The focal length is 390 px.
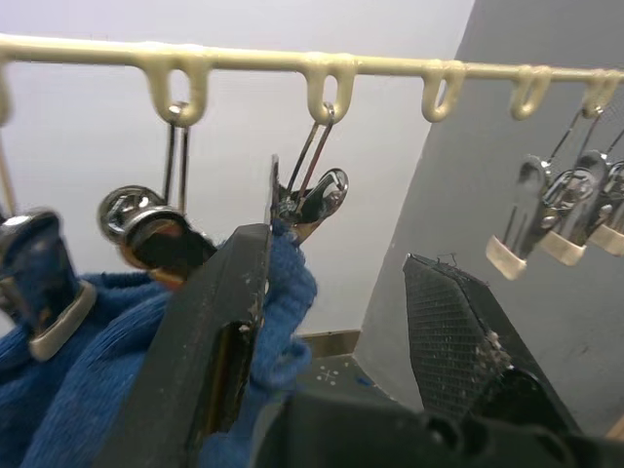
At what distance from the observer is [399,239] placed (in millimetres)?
850

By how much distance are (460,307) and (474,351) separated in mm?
10

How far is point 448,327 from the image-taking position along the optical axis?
79 mm

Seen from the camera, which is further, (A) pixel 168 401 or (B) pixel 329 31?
(B) pixel 329 31

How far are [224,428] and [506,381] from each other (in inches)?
1.93

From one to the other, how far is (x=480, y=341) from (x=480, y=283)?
0.058 feet

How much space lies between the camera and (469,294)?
0.256 ft

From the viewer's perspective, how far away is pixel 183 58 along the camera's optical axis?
114 millimetres

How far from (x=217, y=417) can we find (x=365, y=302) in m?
0.879

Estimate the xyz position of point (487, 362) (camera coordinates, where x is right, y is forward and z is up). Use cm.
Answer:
(3.1, 6.6, -2.2)

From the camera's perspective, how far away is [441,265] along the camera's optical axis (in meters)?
0.093

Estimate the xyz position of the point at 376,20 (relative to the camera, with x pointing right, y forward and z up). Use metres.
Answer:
(0.101, 0.591, 0.334)

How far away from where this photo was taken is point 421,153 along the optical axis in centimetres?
75.5

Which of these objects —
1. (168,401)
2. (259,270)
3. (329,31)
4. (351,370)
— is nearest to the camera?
(168,401)

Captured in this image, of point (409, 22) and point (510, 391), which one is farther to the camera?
point (409, 22)

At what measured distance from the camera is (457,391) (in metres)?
0.070

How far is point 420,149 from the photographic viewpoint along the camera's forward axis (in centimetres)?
75.2
